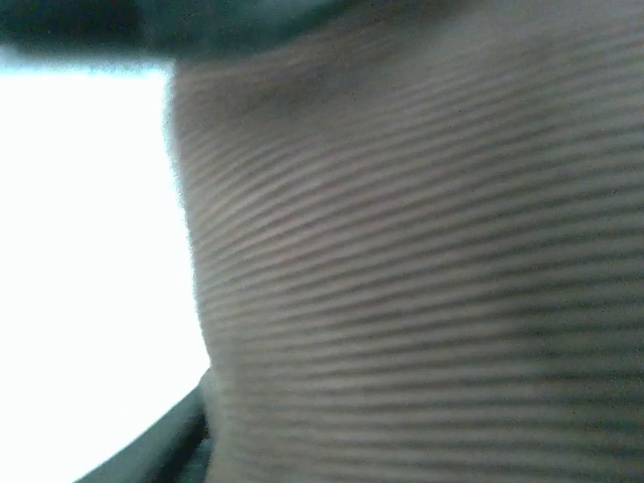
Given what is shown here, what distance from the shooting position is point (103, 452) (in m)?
0.152

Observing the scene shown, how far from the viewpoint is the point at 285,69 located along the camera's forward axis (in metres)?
0.056

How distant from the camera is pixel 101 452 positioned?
0.498ft

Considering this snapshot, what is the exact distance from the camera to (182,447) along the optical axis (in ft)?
0.214

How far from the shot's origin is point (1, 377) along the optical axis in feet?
0.487
